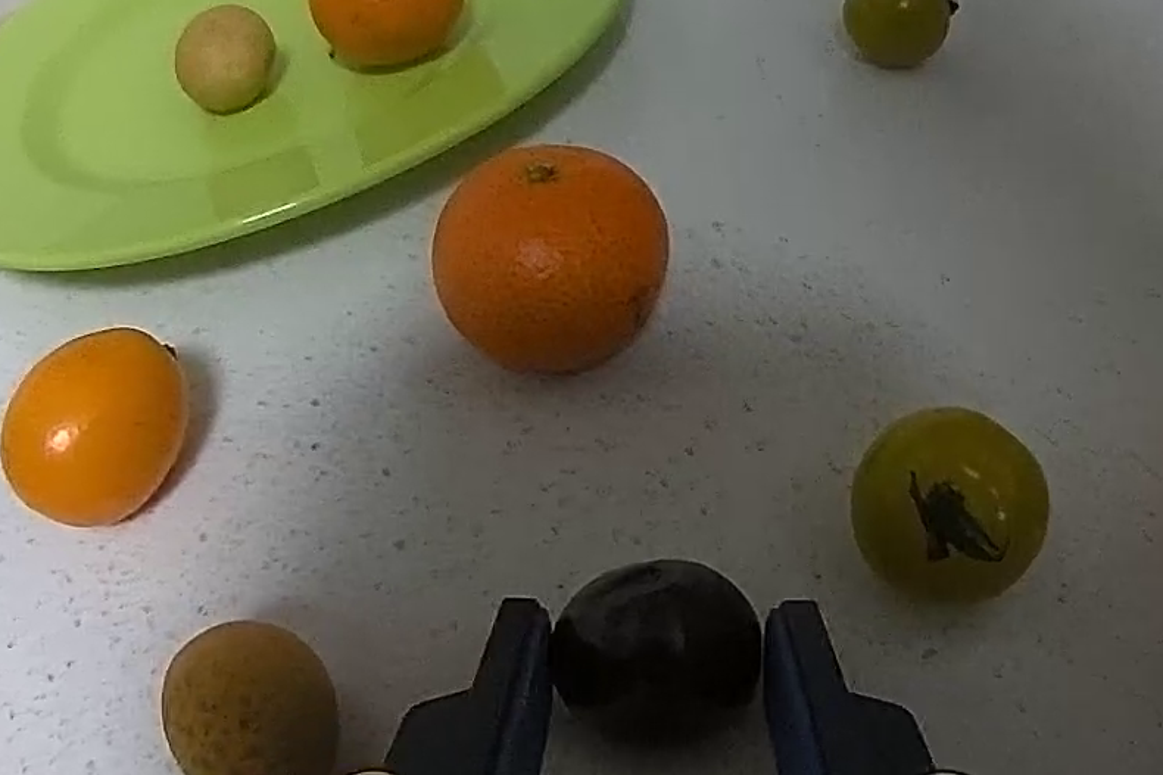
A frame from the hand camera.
Looking at the orange @ (548, 251) and the small pale fruit @ (228, 44), the one that is larger in real life is the orange.
The side of the image the plate @ (65, 151) must move toward to reach the orange @ (548, 251) is the right.
Measured against the orange @ (548, 251), the small pale fruit @ (228, 44) falls to the left in the image.
